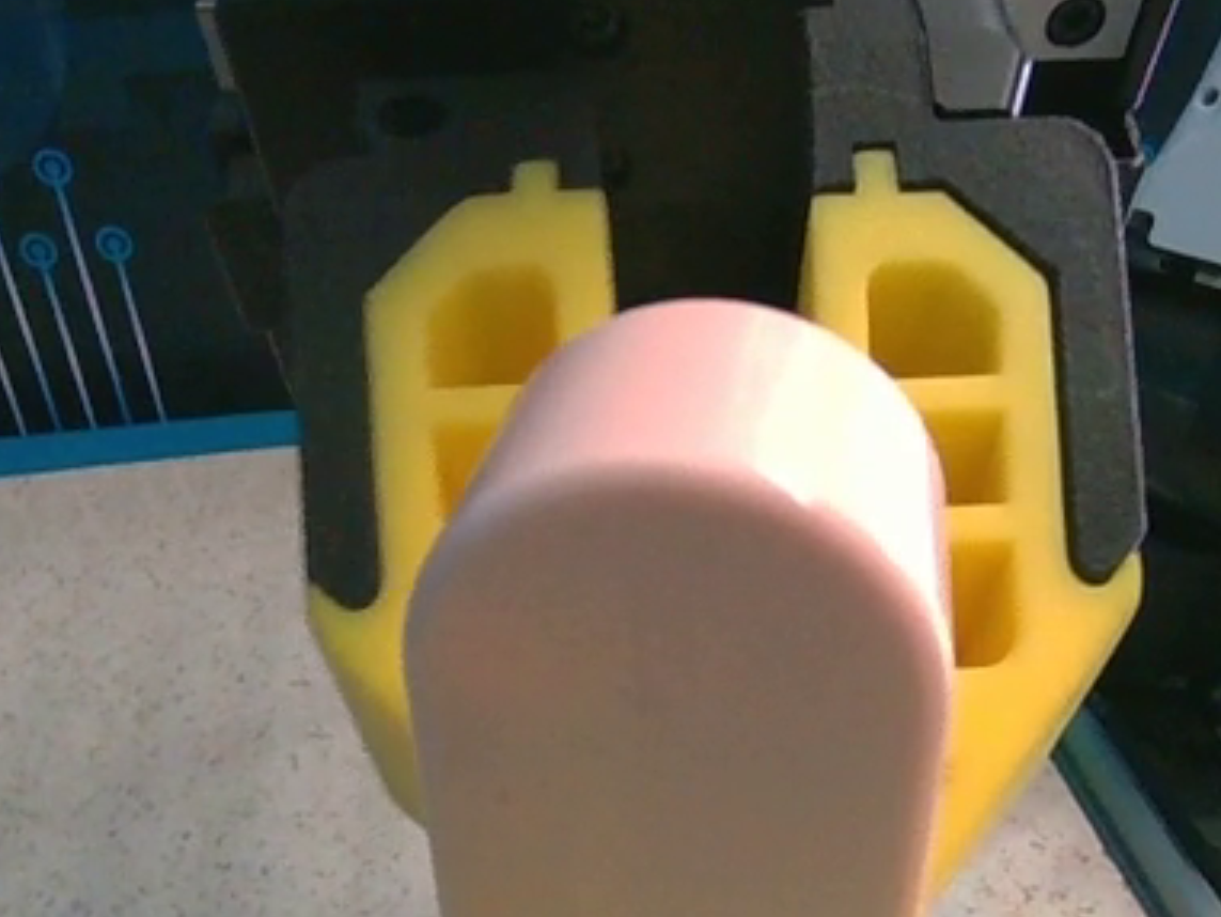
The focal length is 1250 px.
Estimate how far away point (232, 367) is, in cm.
66.3
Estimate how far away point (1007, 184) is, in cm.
10.4
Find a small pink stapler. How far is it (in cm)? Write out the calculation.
Pixel: (687, 812)
Endpoints: (417, 763), (935, 824)
Apparent size = sqrt((935 - 417)**2 + (824 - 763)**2) = 522 px
Physical size ~ 2.0 cm
Depth = focal length * physical size / apparent size = 1250 * 2.0 / 522 = 4.8 cm
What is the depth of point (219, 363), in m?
0.661
